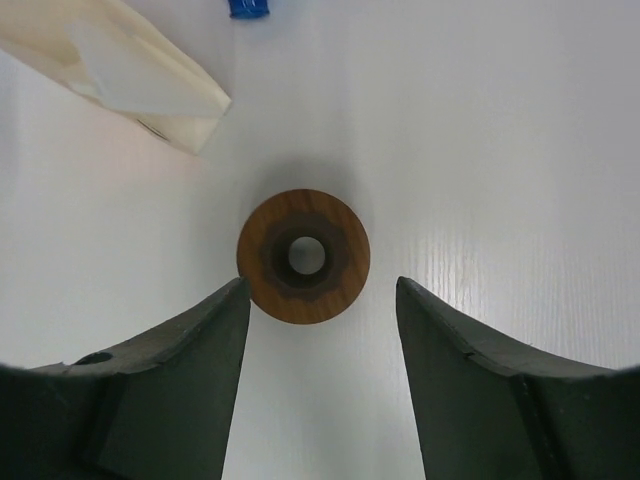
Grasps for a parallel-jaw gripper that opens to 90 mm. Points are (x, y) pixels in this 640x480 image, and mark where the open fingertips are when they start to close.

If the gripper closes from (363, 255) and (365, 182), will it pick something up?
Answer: No

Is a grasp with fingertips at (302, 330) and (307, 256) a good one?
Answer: Yes

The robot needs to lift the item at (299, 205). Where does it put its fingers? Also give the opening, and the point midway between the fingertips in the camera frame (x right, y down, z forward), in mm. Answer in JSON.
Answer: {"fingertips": [[289, 180], [307, 256]], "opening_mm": 61, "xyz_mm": [-21, -19, 306]}

